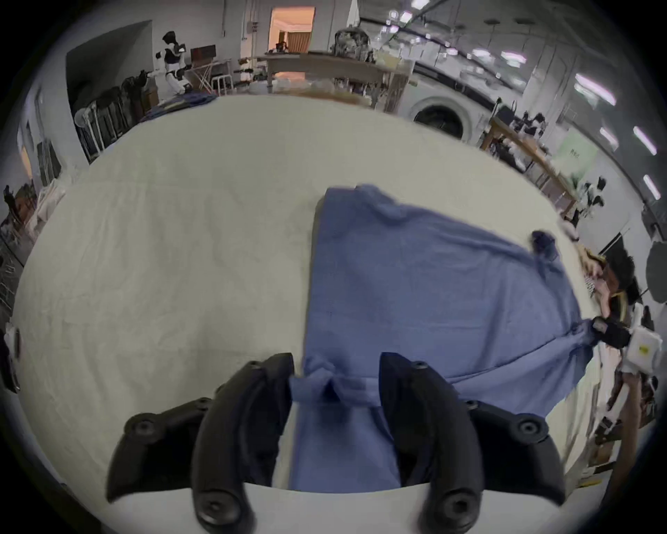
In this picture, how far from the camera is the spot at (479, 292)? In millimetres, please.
approx. 199 millimetres
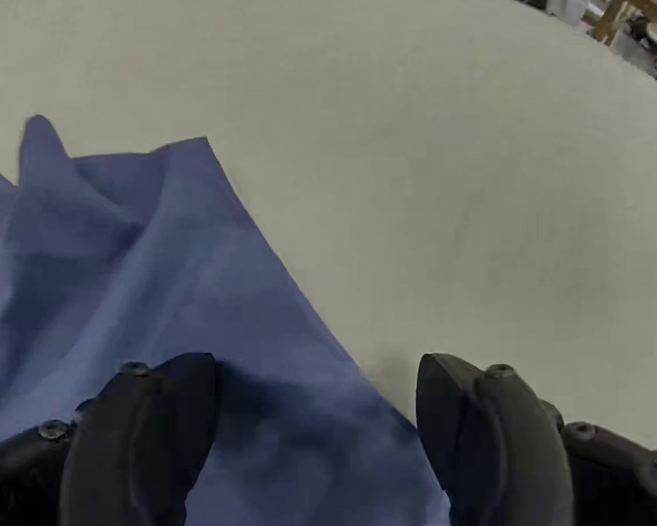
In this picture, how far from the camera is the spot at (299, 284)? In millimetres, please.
approx. 139 millimetres
